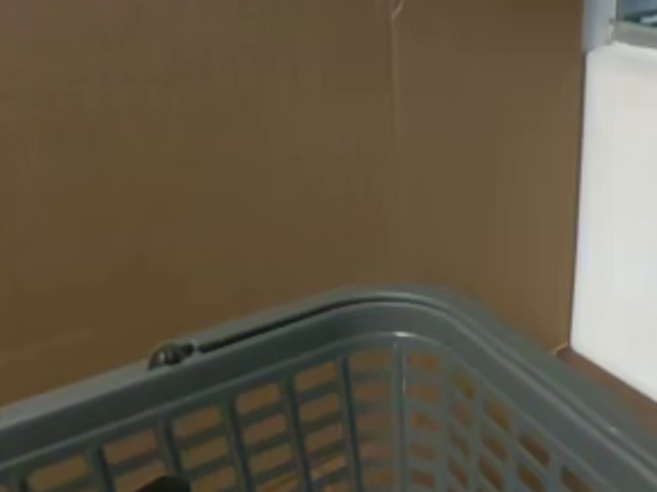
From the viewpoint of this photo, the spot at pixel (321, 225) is 63.2cm away.
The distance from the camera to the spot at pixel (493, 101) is 67.2cm.
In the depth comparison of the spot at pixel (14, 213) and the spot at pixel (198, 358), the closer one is the spot at pixel (198, 358).
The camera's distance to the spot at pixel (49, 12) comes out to 49.0cm.
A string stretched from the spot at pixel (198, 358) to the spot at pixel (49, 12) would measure 23.0cm.
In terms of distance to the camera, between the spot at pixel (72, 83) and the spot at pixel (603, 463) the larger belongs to the spot at pixel (72, 83).
